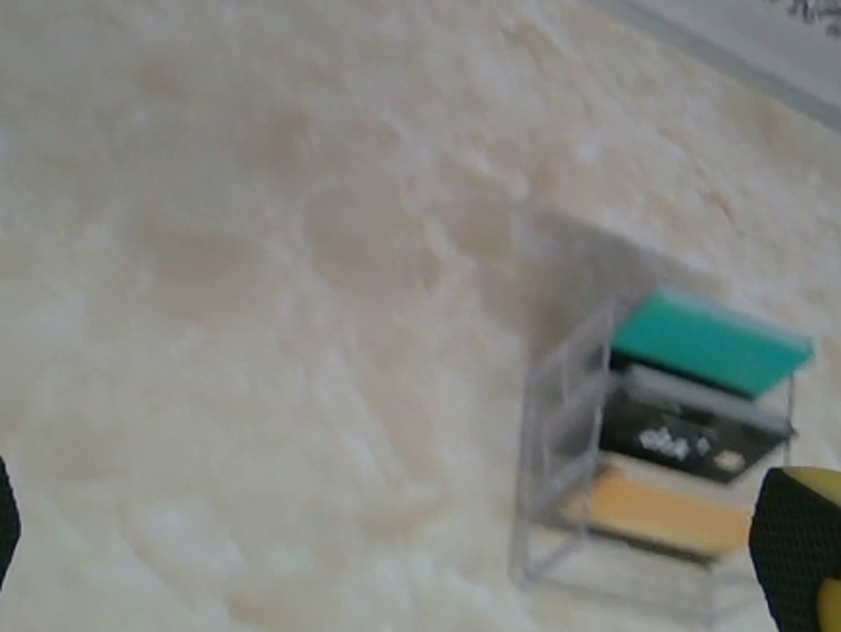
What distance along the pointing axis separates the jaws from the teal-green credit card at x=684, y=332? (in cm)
20.2
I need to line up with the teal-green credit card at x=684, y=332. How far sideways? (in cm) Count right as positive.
12.9
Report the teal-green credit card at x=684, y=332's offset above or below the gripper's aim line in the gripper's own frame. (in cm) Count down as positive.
11.2
